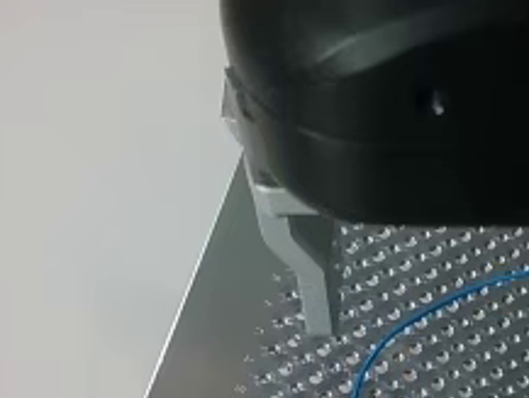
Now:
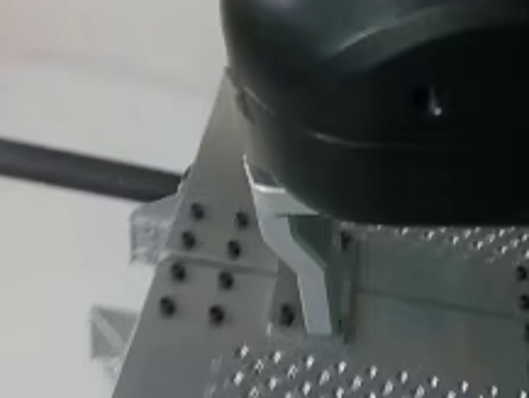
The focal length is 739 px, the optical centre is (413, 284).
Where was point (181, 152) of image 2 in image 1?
out of view
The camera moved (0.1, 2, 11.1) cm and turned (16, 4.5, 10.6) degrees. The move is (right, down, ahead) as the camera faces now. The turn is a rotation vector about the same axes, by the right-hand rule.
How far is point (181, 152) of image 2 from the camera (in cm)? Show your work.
In image 1: out of view, so can't triangulate
Depth ≈ 59.8 cm
